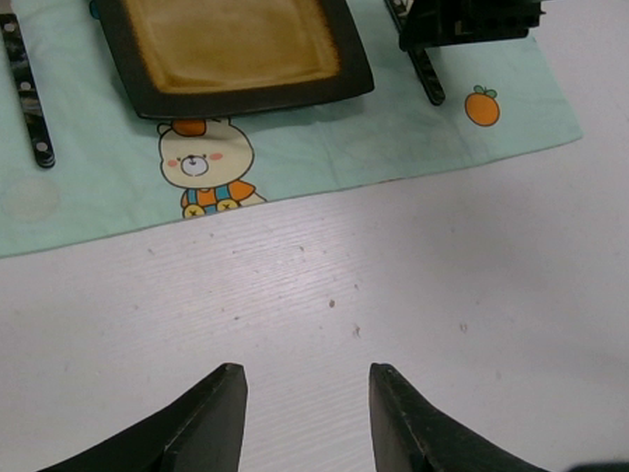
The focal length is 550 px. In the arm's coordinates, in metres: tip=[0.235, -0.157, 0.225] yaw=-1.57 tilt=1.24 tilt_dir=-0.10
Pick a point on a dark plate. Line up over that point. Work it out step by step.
Dark plate: at (184, 74)
Where the gripper would land: (216, 448)
Error right in the picture: about -0.043 m
Error up in the picture: about 0.269 m
Picture right, in the arm's axes = (cos(yaw), sin(yaw)) = (cos(-1.57), sin(-1.57)) = (0.001, -1.000)
Picture up, in the arm's axes = (-sin(yaw), cos(yaw)) = (1.000, 0.001)
Move = error right * picture right + error up * picture up = -0.043 * (0.001, -1.000) + 0.269 * (1.000, 0.001) = (0.269, 0.043) m
New position = tip + move = (0.235, -0.157) + (0.269, 0.043) = (0.504, -0.114) m
Length of the move = sqrt(0.269^2 + 0.043^2) = 0.272 m
Lined up before moving (within 0.02 m)? 0.272 >= 0.02, so no
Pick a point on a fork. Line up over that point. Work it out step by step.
Fork: at (9, 25)
Where the gripper would land: (216, 448)
Error right in the picture: about -0.162 m
Error up in the picture: about 0.277 m
Picture right, in the arm's axes = (cos(yaw), sin(yaw)) = (cos(-1.57), sin(-1.57)) = (0.001, -1.000)
Picture up, in the arm's axes = (-sin(yaw), cos(yaw)) = (1.000, 0.001)
Move = error right * picture right + error up * picture up = -0.162 * (0.001, -1.000) + 0.277 * (1.000, 0.001) = (0.277, 0.162) m
New position = tip + move = (0.235, -0.157) + (0.277, 0.162) = (0.512, 0.005) m
Length of the move = sqrt(0.277^2 + 0.162^2) = 0.321 m
Lined up before moving (within 0.02 m)? 0.321 >= 0.02, so no
